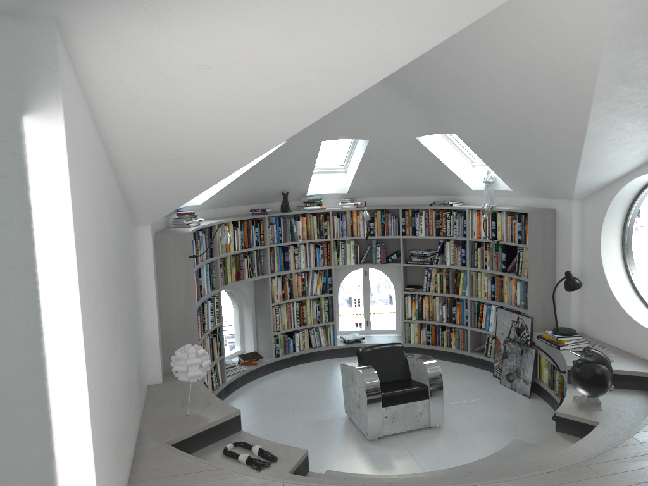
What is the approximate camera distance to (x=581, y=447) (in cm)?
410

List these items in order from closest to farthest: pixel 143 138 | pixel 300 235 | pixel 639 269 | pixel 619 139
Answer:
pixel 143 138
pixel 619 139
pixel 300 235
pixel 639 269

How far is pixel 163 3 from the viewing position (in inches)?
93.1

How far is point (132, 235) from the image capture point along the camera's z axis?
469cm

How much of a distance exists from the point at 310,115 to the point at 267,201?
4040 mm

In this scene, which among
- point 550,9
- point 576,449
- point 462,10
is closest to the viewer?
point 462,10

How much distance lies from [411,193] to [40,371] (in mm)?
5861

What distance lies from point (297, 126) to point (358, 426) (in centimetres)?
333

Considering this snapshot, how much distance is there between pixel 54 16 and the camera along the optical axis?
7.73 feet

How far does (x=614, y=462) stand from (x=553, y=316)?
299 cm

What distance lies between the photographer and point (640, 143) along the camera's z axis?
4663mm

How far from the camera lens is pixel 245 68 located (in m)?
2.89

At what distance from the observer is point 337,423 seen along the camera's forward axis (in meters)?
5.76

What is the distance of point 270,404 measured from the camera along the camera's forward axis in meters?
6.29

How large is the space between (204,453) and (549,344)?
11.9 feet

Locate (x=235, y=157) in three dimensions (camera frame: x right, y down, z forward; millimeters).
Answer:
(-616, -476, 3911)

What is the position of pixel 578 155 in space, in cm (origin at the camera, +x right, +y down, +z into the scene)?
(217, -60, 479)

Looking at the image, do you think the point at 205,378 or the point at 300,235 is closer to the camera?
the point at 205,378

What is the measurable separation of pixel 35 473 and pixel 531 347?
5.17 metres

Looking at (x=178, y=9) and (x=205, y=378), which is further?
(x=205, y=378)

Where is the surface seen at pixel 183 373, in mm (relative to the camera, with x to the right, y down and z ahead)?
(-1135, 1189, 4522)

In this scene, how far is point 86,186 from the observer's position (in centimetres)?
280
